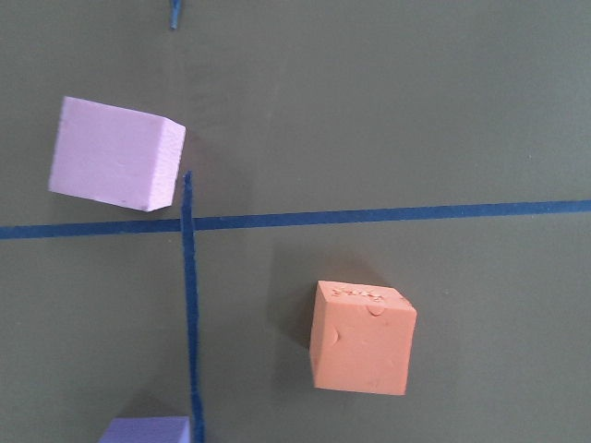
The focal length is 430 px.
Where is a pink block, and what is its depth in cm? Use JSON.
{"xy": [117, 154], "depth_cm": 26.5}
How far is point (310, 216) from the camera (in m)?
0.335
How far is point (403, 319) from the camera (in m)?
0.282
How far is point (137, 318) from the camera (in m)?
0.337
